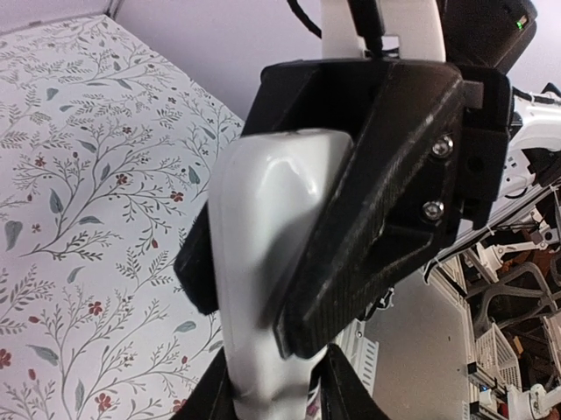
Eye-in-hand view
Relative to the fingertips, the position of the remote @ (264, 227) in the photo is higher.
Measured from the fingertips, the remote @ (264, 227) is 6.4 cm away.
